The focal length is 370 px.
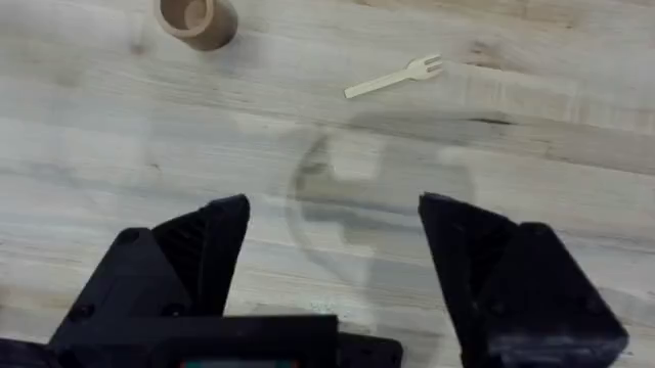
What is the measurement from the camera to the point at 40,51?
1.373 feet

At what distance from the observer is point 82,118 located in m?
0.43

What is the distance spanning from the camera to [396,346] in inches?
17.60

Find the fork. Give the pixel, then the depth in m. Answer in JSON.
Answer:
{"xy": [394, 78], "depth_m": 0.414}

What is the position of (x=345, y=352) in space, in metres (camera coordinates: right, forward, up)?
(0.016, 0.445, -0.207)

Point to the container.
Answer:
(197,20)

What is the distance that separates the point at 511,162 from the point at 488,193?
0.04m

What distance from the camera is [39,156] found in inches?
16.98

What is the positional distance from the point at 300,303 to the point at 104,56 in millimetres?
360

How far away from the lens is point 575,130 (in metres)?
0.42

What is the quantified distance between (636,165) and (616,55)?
0.12m

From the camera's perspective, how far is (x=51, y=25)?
0.41 metres

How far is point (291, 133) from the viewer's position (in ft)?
1.40

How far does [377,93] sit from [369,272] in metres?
0.21

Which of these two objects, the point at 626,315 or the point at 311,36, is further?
the point at 626,315

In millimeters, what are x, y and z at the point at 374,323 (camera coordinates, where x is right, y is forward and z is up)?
(50, 450, -175)

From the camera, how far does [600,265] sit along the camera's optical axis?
0.44 metres

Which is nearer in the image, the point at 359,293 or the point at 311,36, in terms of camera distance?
the point at 311,36
